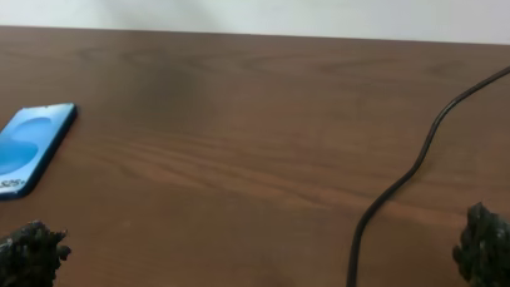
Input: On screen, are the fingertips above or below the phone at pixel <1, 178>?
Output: below
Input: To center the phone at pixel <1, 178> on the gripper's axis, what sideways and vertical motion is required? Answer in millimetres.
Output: left 233 millimeters, down 147 millimeters
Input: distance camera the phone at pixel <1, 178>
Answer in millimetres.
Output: about 381 millimeters
